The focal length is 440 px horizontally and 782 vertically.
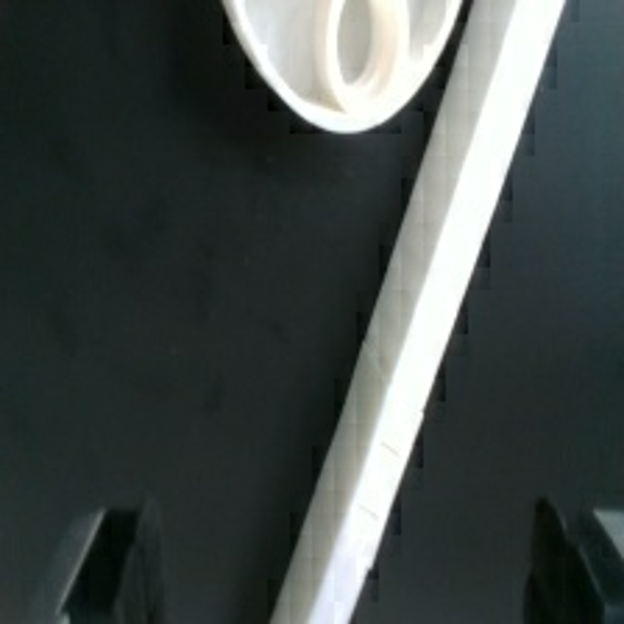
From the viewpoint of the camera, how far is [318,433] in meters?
0.227

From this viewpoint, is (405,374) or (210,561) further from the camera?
(210,561)

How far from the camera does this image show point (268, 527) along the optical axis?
230 millimetres

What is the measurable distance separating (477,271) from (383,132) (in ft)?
0.236

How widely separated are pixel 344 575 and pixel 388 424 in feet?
0.156

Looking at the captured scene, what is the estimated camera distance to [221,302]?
7.82 inches

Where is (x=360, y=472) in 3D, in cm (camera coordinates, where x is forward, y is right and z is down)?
(20.3, 2.0, 4.3)

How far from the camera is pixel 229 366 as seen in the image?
20.6 cm

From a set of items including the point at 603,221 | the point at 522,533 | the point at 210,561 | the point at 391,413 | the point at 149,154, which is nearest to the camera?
the point at 149,154

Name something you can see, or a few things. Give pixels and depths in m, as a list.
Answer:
- seat (293,71): 0.175 m
- rail (419,335): 0.196 m

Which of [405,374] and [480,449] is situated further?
[480,449]

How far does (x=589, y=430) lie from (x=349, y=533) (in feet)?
0.584

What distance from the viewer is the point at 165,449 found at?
0.205m

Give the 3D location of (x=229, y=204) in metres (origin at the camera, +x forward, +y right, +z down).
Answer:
(0.191, -0.038, -0.025)

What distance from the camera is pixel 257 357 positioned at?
20.9 centimetres

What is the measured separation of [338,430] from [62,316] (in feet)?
0.423

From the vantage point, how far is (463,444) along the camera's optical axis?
256 millimetres

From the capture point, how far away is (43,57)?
0.161m
